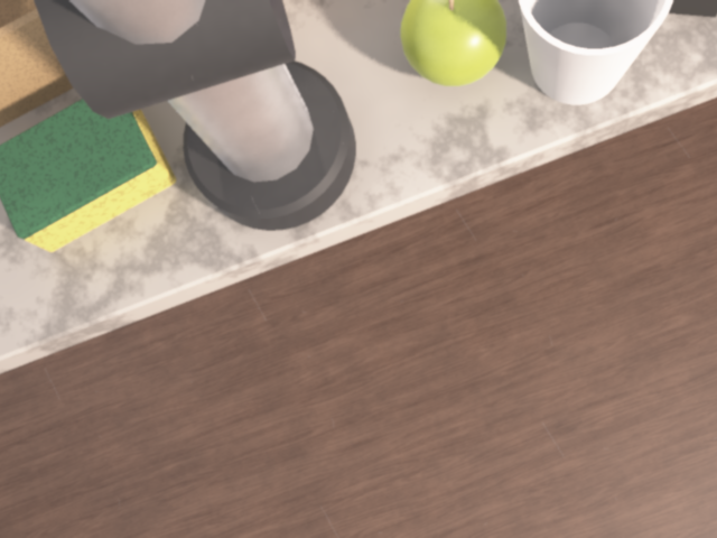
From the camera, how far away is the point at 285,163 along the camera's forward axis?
46.7 cm

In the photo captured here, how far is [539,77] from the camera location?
0.49 metres

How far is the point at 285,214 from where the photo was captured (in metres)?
0.48

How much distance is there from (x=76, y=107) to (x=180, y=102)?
0.503 ft

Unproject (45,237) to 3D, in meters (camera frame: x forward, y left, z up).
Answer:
(0.505, 0.181, 0.018)

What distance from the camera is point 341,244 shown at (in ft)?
4.84

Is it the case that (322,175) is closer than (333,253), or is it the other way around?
(322,175)

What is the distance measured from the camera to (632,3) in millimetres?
465

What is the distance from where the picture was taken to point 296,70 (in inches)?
19.43

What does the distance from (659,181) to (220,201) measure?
1.10m

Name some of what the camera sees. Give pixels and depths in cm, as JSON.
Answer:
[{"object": "sponge", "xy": [76, 173], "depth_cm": 49.5}, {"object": "cup", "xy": [587, 30], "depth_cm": 50.7}]

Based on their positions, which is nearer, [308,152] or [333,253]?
[308,152]

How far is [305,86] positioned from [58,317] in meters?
0.20

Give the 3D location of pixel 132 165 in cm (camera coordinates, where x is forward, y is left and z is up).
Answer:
(49.1, 12.7, 5.8)

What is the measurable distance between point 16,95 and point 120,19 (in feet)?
0.88

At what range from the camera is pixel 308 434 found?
1.42 meters

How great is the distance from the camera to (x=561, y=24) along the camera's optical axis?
0.51 metres
